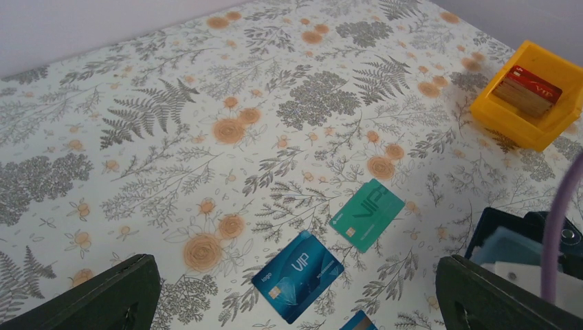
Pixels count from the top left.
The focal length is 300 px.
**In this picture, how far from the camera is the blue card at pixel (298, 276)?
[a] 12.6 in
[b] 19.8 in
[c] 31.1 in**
a

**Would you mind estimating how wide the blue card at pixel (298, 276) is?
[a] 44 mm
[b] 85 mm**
b

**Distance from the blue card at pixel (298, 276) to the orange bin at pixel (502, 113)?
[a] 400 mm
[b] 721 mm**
a

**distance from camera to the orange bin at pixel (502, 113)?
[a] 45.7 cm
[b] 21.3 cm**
a

